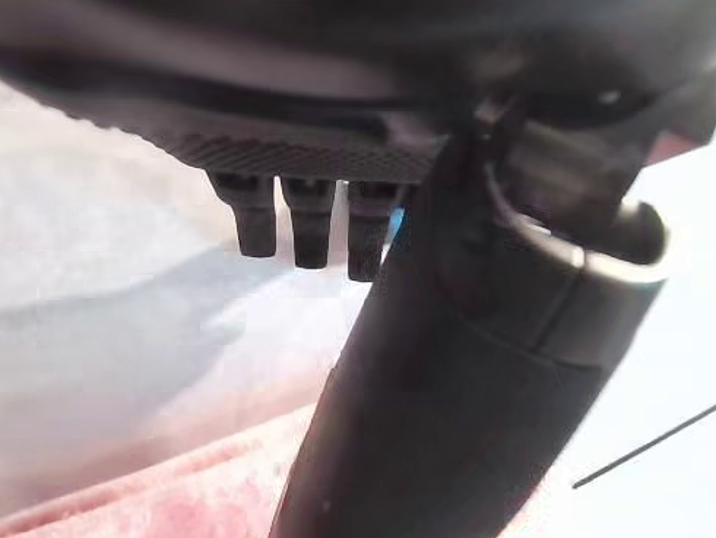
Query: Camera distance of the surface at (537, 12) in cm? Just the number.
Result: 4.4
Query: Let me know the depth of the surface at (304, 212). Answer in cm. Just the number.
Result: 14.6
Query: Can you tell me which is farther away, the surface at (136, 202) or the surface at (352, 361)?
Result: surface at (136, 202)
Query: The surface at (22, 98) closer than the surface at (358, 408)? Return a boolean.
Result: false
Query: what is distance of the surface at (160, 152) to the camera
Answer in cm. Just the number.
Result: 19.1
